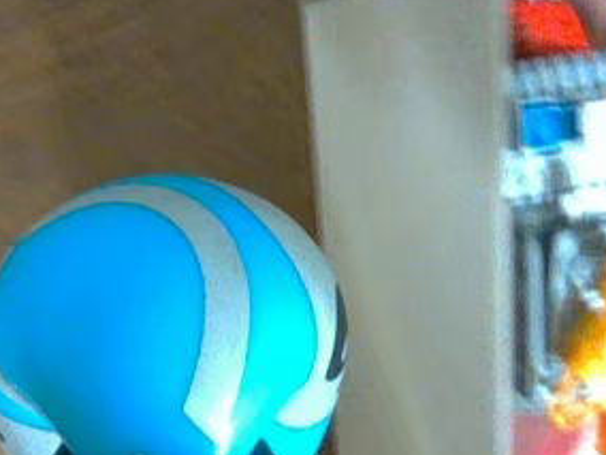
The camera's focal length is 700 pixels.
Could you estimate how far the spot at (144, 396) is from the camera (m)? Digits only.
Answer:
0.077
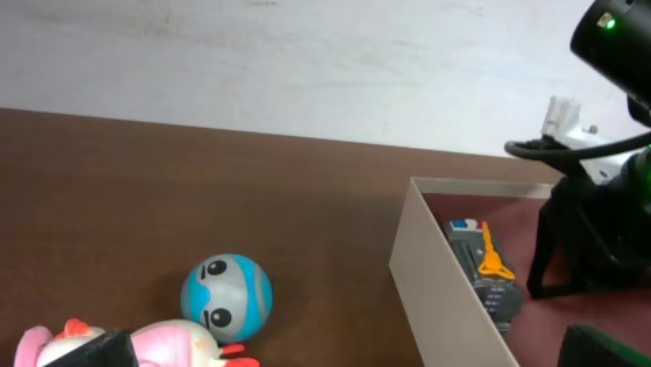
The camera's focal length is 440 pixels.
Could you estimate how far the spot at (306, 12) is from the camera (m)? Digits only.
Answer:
0.552
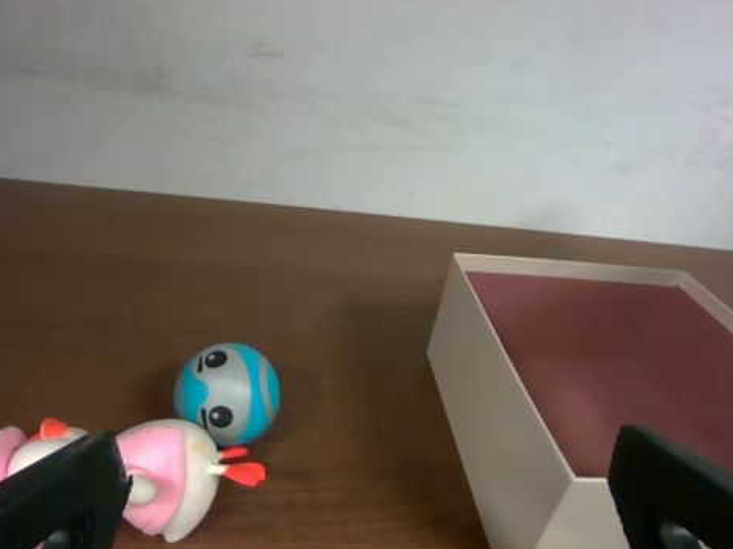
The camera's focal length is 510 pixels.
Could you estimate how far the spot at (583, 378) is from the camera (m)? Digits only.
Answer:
0.409
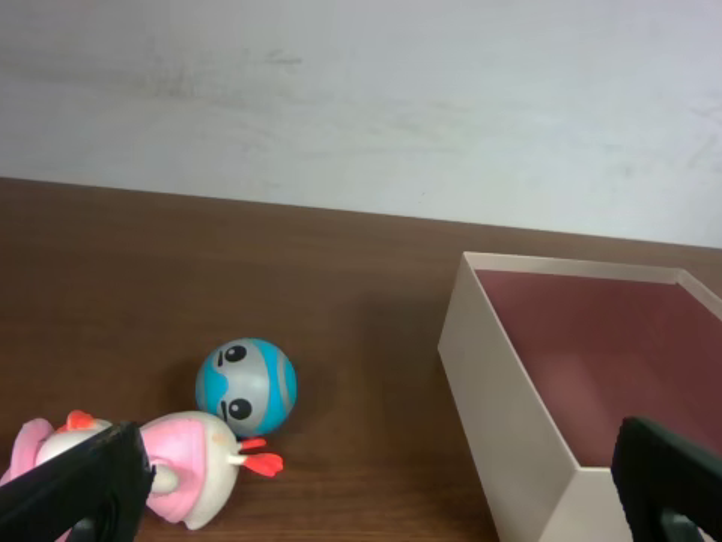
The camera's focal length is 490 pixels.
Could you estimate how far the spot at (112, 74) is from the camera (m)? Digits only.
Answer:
0.538
